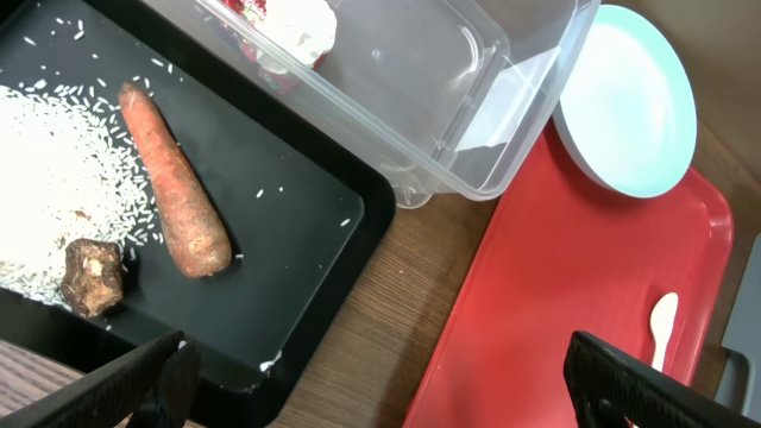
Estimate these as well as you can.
> nearest to the jaws — the white bowl near [624, 117] or the black tray near [257, 310]?
black tray
